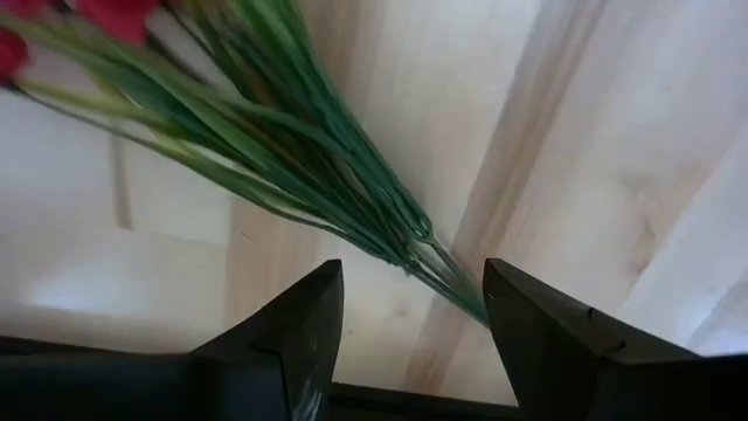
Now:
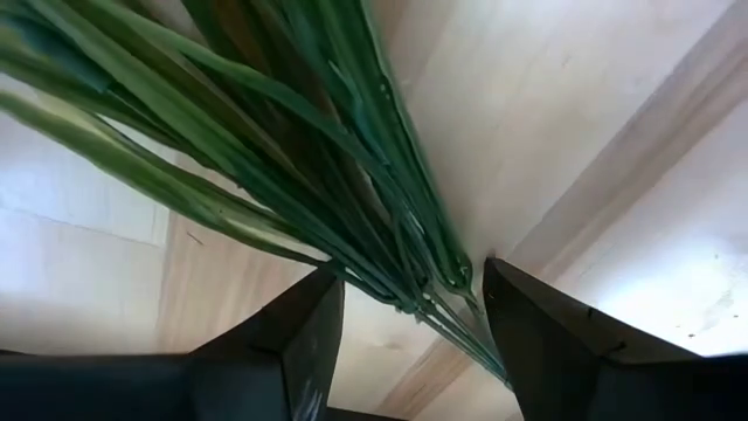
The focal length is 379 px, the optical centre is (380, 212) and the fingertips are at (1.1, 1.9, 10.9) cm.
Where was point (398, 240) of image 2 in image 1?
[378, 211]
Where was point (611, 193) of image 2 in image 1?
[513, 159]
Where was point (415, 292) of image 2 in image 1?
[400, 252]
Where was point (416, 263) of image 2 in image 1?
[395, 227]
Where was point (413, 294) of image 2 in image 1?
[396, 252]
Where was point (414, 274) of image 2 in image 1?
[396, 237]
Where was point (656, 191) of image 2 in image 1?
[541, 159]
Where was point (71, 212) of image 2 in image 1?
[172, 226]
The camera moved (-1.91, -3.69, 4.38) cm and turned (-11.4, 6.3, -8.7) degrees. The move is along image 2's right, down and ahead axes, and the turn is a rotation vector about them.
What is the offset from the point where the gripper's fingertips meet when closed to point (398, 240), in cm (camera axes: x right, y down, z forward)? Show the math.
In image 1: (378, 211)
Lens distortion: small
With the camera's turn undone = (378, 211) rotated by (11.4, -6.3, 8.7) degrees = (342, 131)
Parallax in y = 131 − 240 = -109 px
Pixels from centre = 131 − 212 = -81 px
Depth = (focal length × move down − pixels from centre × move ahead) ÷ parallax = (379 × (-3.69) − (-81) × 4.38) ÷ (-109) = (-1398.51 − (-354.78)) ÷ (-109) = -1043.73 ÷ (-109) = 9.6 cm
Right of the camera = (x − centre x) × depth ÷ focal length = (398 − 380) × 9.6 ÷ 379 = 0.5 cm
Down from the camera = (y − centre y) × depth ÷ focal length = (240 − 212) × 9.6 ÷ 379 = 0.7 cm
Offset = (right, down, depth) − fingertips = (0.5, 0.7, 9.6) − (1.1, 1.9, 10.9) = (-0.6, -1.2, -1.3) cm
Between the fingers? maybe
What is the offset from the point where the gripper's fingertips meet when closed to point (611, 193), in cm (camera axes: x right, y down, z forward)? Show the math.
In image 1: (513, 159)
Lens distortion: small
With the camera's turn undone = (513, 159) rotated by (11.4, -6.3, 8.7) degrees = (485, 101)
Parallax in x = 485 − 611 = -126 px
Pixels from centre = 485 − 380 = 105 px
Depth = (focal length × move right − pixels from centre × move ahead) ÷ parallax = (379 × (-1.91) − 105 × 4.38) ÷ (-126) = (-723.89 − 459.9) ÷ (-126) = -1183.79 ÷ (-126) = 9.4 cm
Right of the camera = (x − centre x) × depth ÷ focal length = (611 − 380) × 9.4 ÷ 379 = 5.7 cm
Down from the camera = (y − centre y) × depth ÷ focal length = (193 − 212) × 9.4 ÷ 379 = -0.5 cm
Offset = (right, down, depth) − fingertips = (5.7, -0.5, 9.4) − (1.1, 1.9, 10.9) = (4.6, -2.4, -1.5) cm
Between the fingers? no
